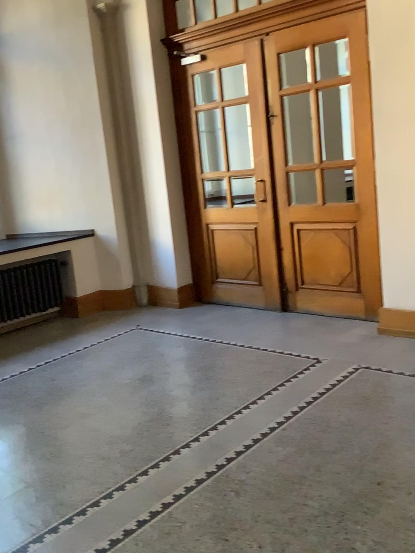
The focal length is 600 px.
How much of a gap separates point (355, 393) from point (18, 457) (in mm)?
2080

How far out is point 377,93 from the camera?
15.1 feet

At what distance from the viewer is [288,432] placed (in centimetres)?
345

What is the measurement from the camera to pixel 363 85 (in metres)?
4.83

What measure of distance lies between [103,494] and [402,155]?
128 inches

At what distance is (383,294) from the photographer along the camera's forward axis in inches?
194

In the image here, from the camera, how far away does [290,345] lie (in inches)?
192

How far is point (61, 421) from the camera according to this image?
3.89 m

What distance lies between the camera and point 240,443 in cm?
337

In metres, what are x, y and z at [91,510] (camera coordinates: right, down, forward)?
(-0.54, 1.10, 2.86)

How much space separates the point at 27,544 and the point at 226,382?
1905 millimetres

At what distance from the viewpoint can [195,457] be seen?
10.7 ft

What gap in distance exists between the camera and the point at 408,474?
2.90 metres

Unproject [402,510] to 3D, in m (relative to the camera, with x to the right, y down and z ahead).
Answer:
(0.84, 1.01, 2.64)

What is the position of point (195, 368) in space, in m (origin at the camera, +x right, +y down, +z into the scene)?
(-0.09, 0.70, 4.62)
